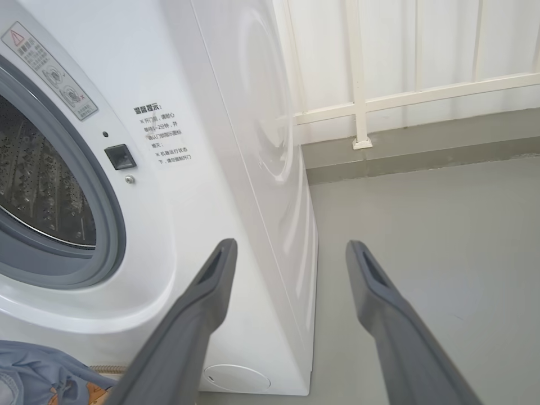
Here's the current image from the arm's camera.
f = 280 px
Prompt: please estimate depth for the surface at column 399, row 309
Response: 0.073 m

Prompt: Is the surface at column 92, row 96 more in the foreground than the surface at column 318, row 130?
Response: Yes

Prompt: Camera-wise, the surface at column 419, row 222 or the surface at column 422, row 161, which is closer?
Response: The surface at column 419, row 222

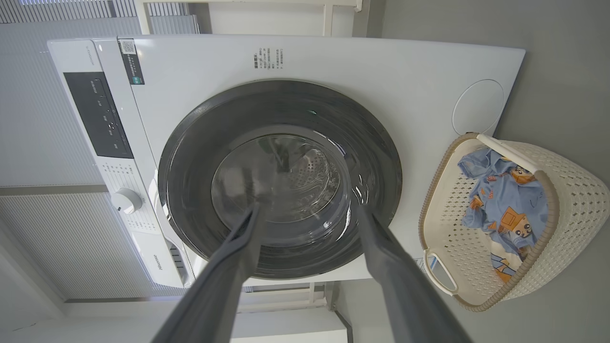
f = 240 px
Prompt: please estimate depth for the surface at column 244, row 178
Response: 0.493 m

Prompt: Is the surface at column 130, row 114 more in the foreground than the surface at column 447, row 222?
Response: Yes

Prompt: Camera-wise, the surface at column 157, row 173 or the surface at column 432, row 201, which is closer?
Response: The surface at column 157, row 173

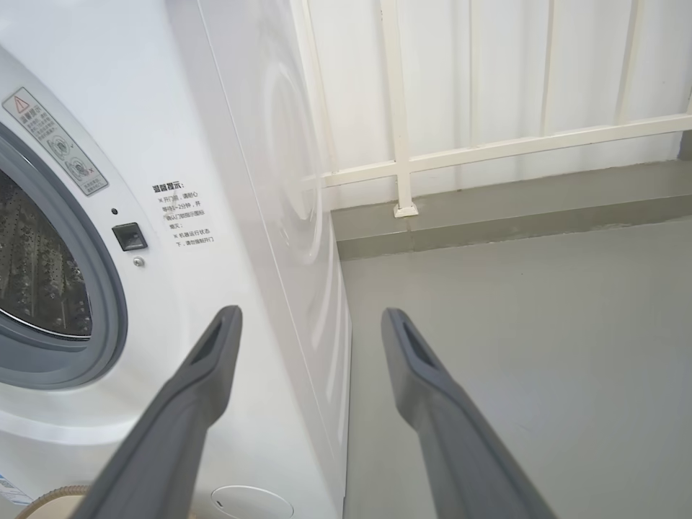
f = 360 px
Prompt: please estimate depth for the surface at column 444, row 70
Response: 0.971 m

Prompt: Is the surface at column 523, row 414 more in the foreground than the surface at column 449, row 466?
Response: No

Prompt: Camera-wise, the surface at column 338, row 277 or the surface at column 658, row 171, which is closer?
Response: The surface at column 338, row 277

